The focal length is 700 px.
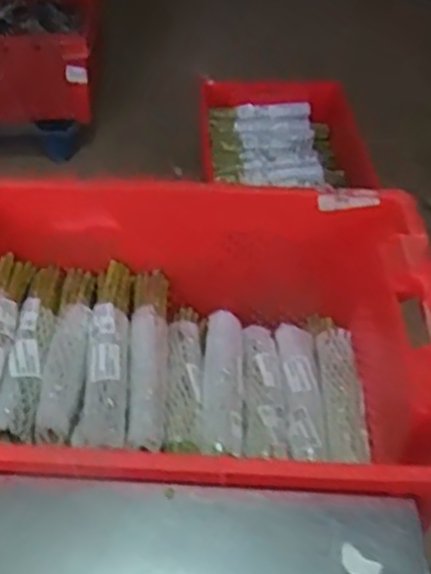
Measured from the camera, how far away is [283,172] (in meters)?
2.29

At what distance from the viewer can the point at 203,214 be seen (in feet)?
3.29

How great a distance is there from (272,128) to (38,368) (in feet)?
6.42

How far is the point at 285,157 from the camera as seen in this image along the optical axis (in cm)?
238.7

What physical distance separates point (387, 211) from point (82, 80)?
181.9cm

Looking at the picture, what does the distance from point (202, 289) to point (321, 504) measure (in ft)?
1.70

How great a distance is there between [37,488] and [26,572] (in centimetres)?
8.0

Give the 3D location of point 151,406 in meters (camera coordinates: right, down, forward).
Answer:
(-0.077, 0.143, 0.840)

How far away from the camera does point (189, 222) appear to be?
101.5 cm

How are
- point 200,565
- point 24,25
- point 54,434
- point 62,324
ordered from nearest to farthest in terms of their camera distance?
point 200,565
point 54,434
point 62,324
point 24,25

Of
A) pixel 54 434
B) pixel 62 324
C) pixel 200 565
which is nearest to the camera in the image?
pixel 200 565

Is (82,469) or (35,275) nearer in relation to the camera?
(82,469)

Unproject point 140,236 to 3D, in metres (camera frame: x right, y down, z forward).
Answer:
(-0.111, -0.075, 1.040)

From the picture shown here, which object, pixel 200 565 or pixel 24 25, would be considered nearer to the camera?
pixel 200 565

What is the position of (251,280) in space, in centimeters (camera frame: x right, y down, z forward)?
(5.4, -0.9, 109.5)

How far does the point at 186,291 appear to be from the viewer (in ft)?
3.69

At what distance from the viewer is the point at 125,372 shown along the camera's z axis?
868 mm

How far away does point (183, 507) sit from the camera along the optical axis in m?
0.64

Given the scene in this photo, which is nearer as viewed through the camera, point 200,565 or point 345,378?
point 200,565

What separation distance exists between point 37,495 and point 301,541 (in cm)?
24.1

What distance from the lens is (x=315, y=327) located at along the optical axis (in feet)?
3.70

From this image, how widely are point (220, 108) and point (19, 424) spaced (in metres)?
2.10

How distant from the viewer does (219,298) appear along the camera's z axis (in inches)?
44.29
